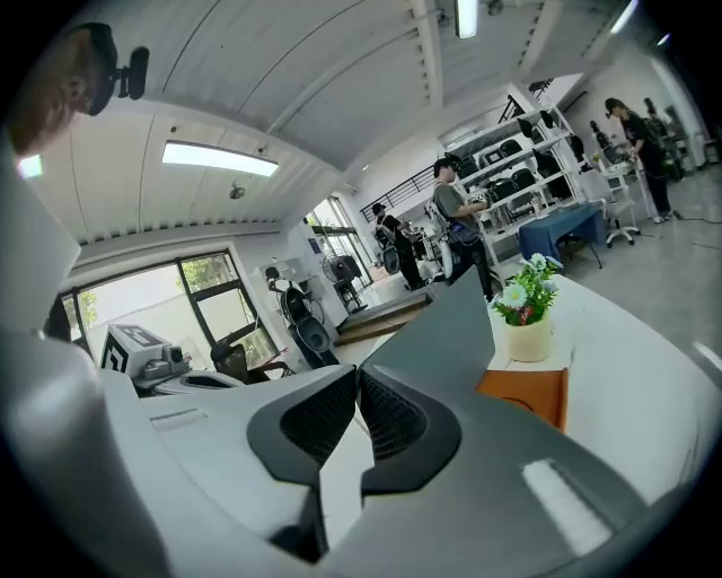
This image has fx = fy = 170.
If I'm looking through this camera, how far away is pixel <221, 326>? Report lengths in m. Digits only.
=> 2.260
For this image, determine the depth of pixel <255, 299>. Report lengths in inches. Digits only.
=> 105.8
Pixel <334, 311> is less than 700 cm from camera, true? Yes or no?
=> yes
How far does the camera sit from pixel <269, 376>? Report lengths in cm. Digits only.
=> 159.7
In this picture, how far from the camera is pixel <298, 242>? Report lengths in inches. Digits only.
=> 157.7
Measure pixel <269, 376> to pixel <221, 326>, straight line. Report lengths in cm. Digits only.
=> 145.5
